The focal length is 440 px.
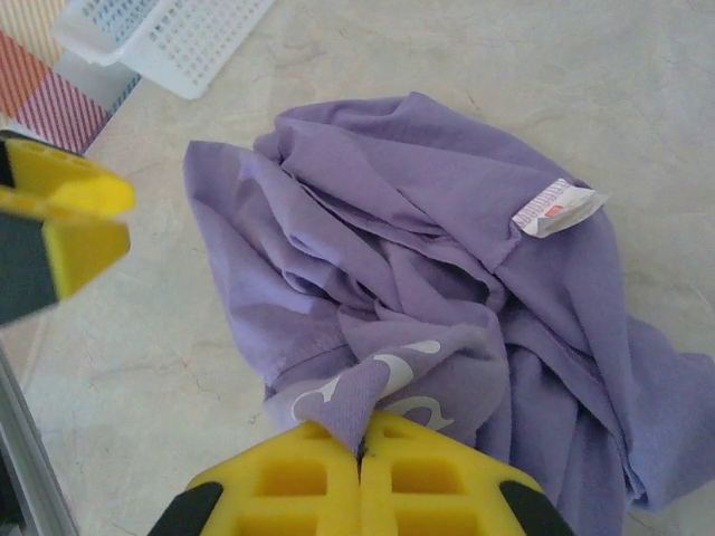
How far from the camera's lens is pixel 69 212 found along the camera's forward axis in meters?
0.182

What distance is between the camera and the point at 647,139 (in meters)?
0.257

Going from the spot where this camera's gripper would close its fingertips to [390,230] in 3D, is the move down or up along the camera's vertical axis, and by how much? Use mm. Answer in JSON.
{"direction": "up", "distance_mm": 54}

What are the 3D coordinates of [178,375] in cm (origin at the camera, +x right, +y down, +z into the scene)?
(-14.2, 8.7, 35.7)

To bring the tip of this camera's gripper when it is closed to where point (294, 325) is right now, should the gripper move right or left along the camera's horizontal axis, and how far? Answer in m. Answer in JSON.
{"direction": "left", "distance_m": 0.031}

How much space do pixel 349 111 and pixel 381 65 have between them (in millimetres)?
116

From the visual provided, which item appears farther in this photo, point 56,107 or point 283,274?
point 56,107

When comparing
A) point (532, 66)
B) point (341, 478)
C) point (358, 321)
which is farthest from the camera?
point (532, 66)

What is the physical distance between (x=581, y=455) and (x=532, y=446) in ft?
0.086

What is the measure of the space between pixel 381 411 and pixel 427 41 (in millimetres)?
372

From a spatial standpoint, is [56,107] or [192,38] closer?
[192,38]

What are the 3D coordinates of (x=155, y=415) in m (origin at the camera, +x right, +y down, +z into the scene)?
(-0.158, 0.118, 0.351)

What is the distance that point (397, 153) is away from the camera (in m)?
0.250

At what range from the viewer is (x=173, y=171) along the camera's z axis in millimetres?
486

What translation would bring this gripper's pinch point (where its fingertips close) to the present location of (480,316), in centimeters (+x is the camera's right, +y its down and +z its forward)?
(5.1, -1.6, 8.7)

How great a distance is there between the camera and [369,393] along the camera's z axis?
0.277 ft

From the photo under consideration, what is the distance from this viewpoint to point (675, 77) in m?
0.264

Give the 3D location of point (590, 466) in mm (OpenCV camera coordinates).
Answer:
(98, 81, 178)

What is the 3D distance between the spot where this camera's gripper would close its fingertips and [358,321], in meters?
0.115

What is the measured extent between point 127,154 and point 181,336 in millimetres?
303

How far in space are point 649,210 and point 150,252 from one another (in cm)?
42.2

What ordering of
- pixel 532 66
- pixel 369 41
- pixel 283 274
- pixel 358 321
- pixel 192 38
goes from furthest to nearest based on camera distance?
pixel 192 38 → pixel 369 41 → pixel 532 66 → pixel 283 274 → pixel 358 321

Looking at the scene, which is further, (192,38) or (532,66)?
(192,38)

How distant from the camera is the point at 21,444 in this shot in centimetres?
41.7

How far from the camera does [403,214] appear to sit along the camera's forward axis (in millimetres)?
218

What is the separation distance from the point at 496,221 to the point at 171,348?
0.956ft

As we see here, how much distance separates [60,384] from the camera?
426mm
